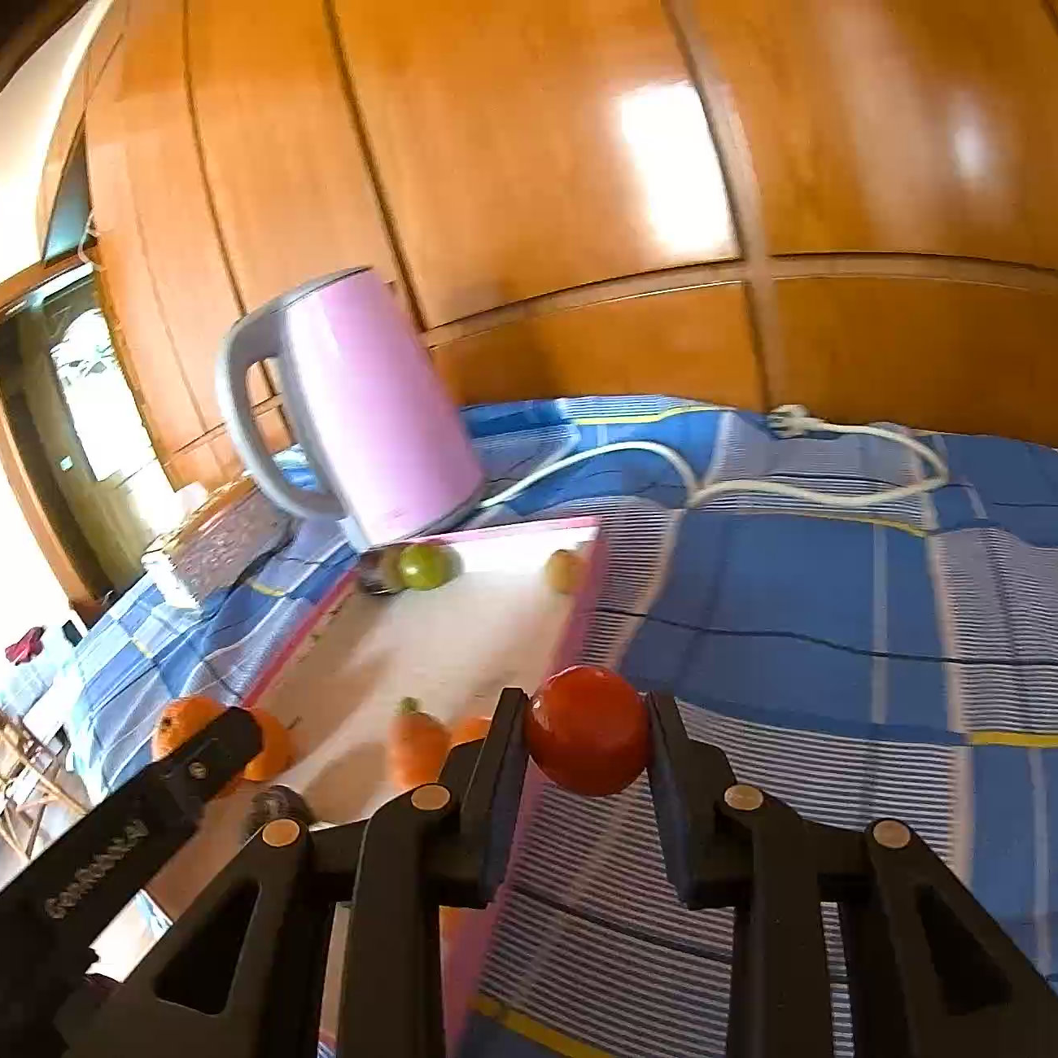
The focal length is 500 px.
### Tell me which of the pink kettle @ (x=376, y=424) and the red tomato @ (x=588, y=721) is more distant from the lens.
The pink kettle.

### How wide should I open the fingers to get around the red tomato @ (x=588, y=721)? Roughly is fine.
About 29 millimeters.

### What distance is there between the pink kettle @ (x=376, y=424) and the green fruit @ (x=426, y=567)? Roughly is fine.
About 128 millimeters.

